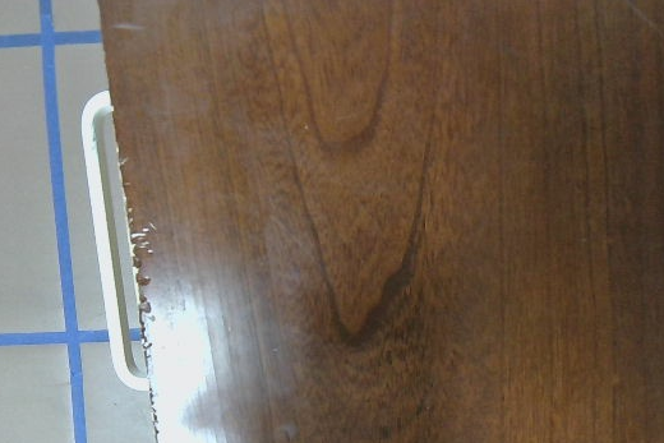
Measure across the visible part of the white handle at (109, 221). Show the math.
Actual size ≈ 16.3 cm
Edges: (93, 97), (132, 387)
Apparent size = sqrt((132 - 93)^2 + (387 - 97)^2) = 293 px
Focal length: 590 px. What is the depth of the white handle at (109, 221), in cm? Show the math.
Depth = focal length * actual size / apparent size = 590 * 16.3 / 293 = 32.8 cm
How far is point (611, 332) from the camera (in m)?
0.281
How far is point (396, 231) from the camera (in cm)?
27.7
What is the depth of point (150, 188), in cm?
27.5
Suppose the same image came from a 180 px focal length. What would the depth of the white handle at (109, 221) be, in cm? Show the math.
Depth = focal length * actual size / apparent size = 180 * 16.3 / 293 = 10.0 cm
